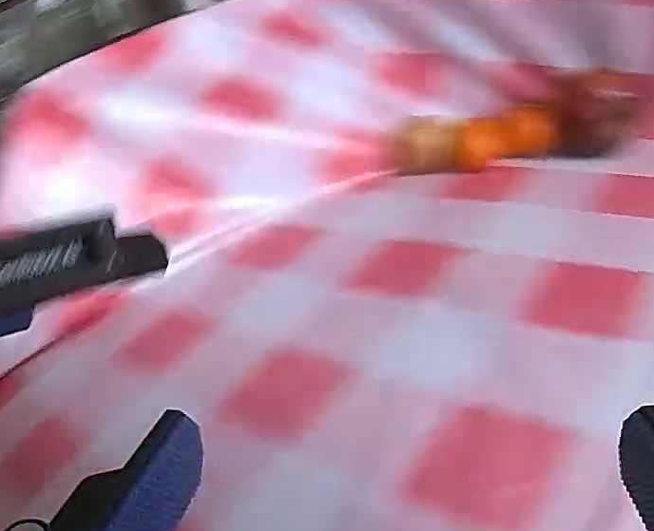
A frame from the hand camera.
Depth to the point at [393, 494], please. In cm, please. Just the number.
21.9
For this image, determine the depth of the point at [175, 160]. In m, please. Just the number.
0.436
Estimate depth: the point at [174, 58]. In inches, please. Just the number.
18.0
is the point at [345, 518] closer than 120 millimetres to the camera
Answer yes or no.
No.
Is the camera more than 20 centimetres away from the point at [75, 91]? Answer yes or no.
Yes.
